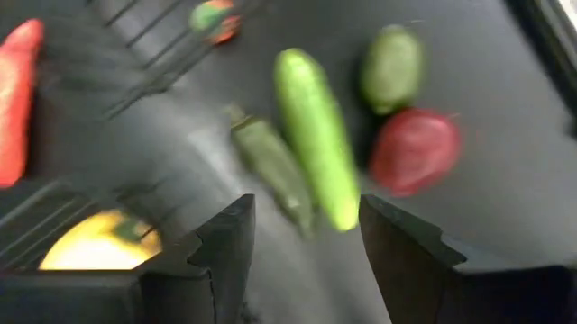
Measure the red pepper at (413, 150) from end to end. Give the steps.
Actual span ≈ 7.8 cm
Endpoints: (381, 183), (446, 118)
Span in pixels = sqrt((446 - 381)^2 + (183 - 118)^2) = 92 px
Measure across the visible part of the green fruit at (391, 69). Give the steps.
Actual span ≈ 5.3 cm
Endpoints: (361, 69), (422, 69)
Span in pixels = 422 - 361 = 61 px
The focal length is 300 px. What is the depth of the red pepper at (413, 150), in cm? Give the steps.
Distance = focal length * actual span / span in pixels = 300 * 7.8 / 92 = 25.4 cm
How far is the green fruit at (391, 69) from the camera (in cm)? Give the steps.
Distance = focal length * actual span / span in pixels = 300 * 5.3 / 61 = 26.1 cm
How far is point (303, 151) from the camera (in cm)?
26.0
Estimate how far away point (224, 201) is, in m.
0.295
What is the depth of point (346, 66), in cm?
29.1
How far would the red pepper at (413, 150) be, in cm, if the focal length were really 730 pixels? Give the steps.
Distance = focal length * actual span / span in pixels = 730 * 7.8 / 92 = 61.9 cm
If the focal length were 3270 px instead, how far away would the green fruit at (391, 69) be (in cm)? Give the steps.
Distance = focal length * actual span / span in pixels = 3270 * 5.3 / 61 = 284.1 cm
